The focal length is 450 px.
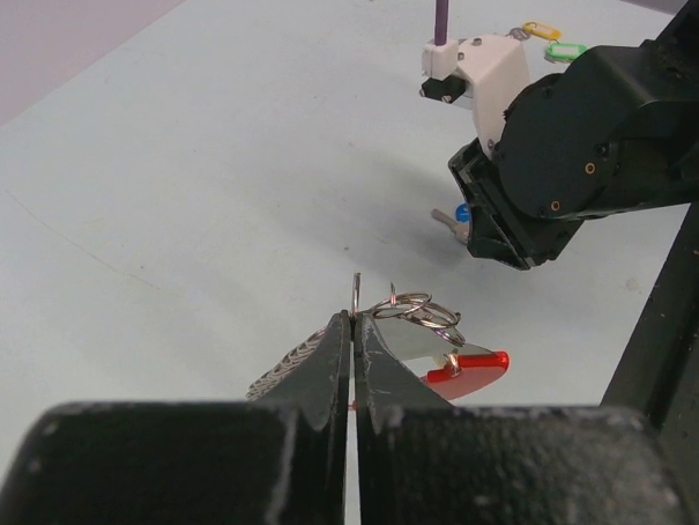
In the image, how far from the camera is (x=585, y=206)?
0.649ft

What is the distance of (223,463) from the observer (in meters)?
0.03

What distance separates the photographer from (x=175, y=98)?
556mm

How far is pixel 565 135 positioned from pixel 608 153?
0.065 ft

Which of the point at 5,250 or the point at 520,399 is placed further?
the point at 5,250

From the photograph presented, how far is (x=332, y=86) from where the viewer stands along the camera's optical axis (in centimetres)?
54.8

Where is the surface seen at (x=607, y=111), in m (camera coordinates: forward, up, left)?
(0.176, 0.060, -0.102)

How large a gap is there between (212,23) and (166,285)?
410 mm

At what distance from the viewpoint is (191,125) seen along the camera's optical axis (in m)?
0.53

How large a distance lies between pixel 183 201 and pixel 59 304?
15.0cm

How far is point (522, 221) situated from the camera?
0.968 feet

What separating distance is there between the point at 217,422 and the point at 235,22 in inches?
27.66

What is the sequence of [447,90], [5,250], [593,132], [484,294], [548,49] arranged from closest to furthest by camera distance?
[593,132] → [447,90] → [484,294] → [5,250] → [548,49]

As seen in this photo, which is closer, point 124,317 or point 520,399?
point 520,399

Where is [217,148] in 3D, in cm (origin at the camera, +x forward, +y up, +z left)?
(50.7, 12.7, 14.7)

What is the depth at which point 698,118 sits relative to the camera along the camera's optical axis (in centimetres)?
18.7

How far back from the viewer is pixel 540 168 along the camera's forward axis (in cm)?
20.4

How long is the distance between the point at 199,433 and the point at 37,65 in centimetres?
68.3

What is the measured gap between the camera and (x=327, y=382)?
91mm

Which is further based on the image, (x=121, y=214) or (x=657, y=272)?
(x=121, y=214)

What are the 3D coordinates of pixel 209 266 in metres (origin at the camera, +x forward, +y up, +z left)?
(0.429, -0.004, 0.132)

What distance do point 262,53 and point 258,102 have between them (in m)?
0.09

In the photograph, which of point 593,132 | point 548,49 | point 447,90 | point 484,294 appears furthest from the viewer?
point 548,49
